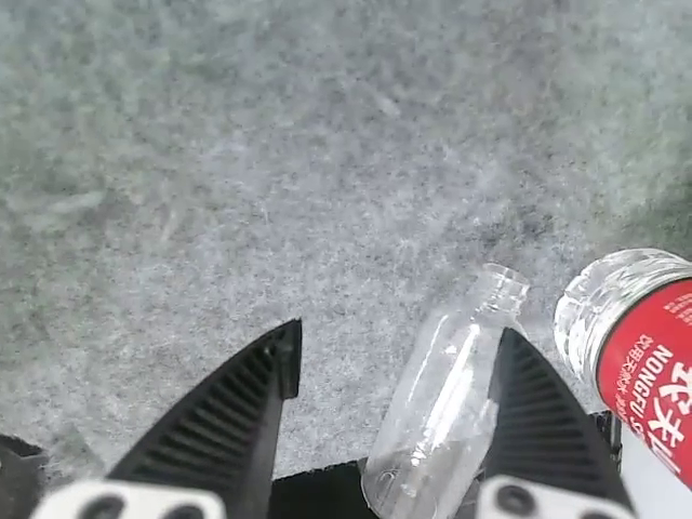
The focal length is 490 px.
[INFO] depth of the spot at (x=585, y=210): 8.0 inches.
[INFO] depth at the spot at (x=451, y=152): 7.3 inches.
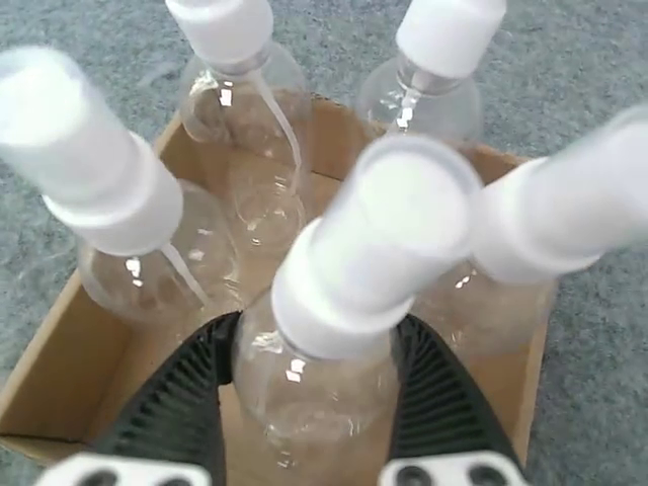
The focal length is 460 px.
[INFO] depth of the spray bottle seen at (x=324, y=389): 4.4 inches.
[INFO] depth at the spot at (x=326, y=74): 12.4 inches.
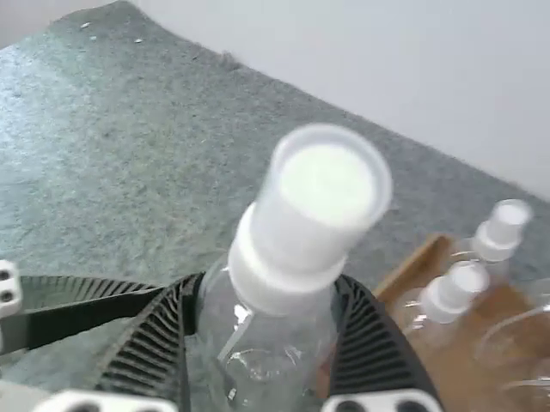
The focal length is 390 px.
[INFO] depth of the spot at (x=123, y=59): 23.4 inches.
[INFO] depth at the spot at (x=146, y=268): 14.8 inches.
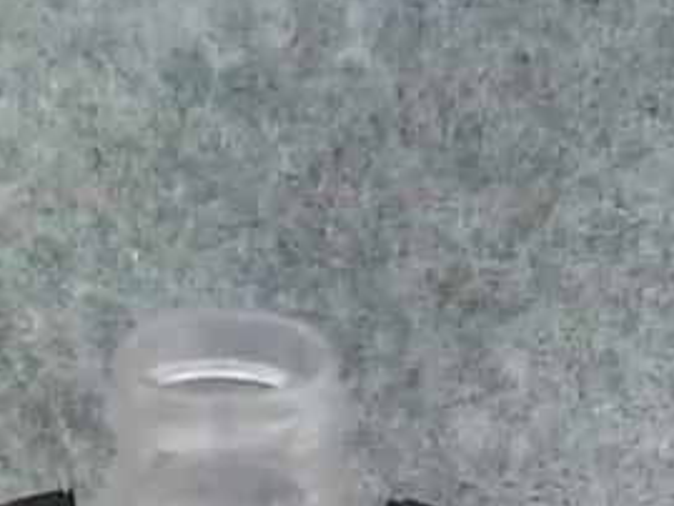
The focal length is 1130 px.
[INFO] depth of the spot at (x=565, y=314): 7.7 inches.
[INFO] depth at the spot at (x=311, y=134): 7.1 inches.
